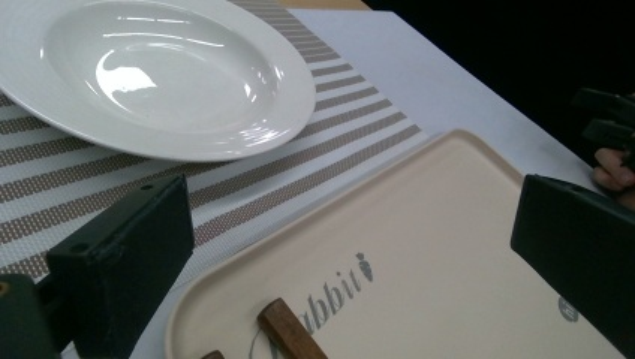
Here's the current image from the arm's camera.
the surface at column 415, row 323 observed depth (inches):
8.0
straight-line distance the surface at column 415, row 323 to the surface at column 420, row 250 (inches):
2.3
the surface at column 222, row 244-the surface at column 500, row 344 closer to camera:
surface at column 222, row 244
additional distance the surface at column 628, row 157 beyond the surface at column 420, row 250 (inches):
6.3
the surface at column 68, row 24 range from camera (inches):
8.8
sensor-to-surface at column 526, row 310 distance (inches):
9.7
Distance (the surface at column 222, row 244, the surface at column 628, row 157) (inches):
19.6
